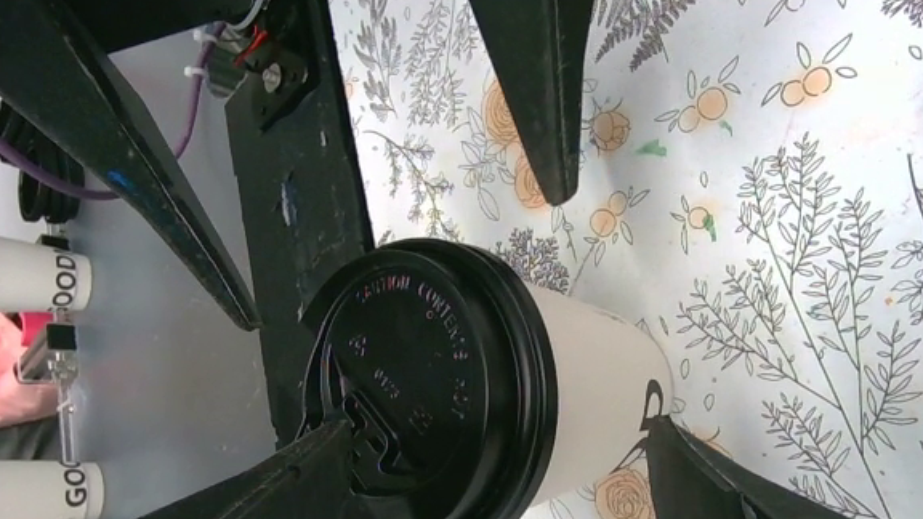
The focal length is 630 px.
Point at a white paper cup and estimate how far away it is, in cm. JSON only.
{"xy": [36, 276], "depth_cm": 63.6}
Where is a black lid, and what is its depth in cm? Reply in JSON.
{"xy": [431, 354], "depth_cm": 15.5}
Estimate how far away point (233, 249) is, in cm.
46.8
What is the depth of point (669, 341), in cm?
24.4
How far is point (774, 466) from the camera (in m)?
0.217
